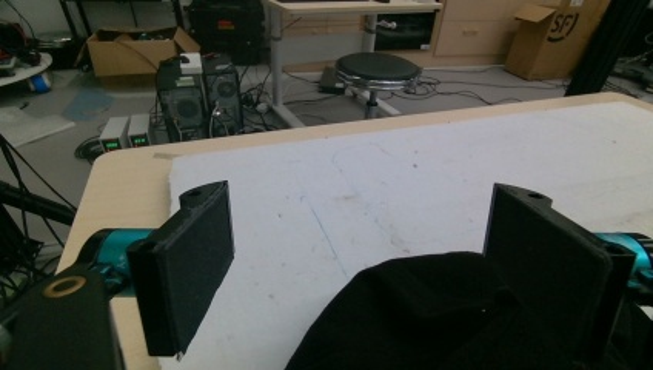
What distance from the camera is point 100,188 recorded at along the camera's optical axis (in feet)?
1.225

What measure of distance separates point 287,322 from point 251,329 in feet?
0.080

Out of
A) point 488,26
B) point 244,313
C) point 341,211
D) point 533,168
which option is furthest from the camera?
point 488,26

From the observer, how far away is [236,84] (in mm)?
1595

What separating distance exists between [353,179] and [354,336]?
0.743ft

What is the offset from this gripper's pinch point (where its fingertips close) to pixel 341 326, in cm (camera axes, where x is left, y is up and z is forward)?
(0.2, -6.6, 6.0)

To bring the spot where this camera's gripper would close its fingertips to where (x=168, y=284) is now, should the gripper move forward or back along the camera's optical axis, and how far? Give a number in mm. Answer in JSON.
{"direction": "back", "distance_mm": 47}

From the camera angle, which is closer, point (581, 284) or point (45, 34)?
point (581, 284)

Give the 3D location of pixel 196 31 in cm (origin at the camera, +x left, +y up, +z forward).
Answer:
(98.6, 115.9, 251.2)

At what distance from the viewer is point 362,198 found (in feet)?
1.152

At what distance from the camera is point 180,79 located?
4.576 feet

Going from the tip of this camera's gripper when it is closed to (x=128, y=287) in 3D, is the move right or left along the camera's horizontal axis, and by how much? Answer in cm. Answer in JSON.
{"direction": "left", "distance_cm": 5.3}

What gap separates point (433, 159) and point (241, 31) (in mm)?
2554

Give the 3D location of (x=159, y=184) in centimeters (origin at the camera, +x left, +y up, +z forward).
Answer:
(19.3, 0.1, 38.5)

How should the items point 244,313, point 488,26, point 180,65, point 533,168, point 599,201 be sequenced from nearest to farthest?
point 244,313 < point 599,201 < point 533,168 < point 180,65 < point 488,26

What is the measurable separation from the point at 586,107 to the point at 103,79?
2.671m

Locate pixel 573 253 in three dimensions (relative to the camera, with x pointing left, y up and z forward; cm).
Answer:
(-5.1, -1.4, 6.8)

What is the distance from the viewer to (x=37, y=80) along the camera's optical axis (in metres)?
2.094

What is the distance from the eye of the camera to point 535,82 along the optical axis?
2791 mm

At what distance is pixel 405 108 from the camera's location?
216.4 centimetres

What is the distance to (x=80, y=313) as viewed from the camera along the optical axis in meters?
0.052

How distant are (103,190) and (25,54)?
265.4cm

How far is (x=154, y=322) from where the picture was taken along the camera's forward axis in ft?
0.221

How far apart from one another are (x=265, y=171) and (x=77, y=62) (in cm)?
279.7

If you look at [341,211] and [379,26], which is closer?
[341,211]

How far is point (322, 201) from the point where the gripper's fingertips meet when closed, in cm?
23.2

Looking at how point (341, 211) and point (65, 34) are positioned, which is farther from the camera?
point (65, 34)
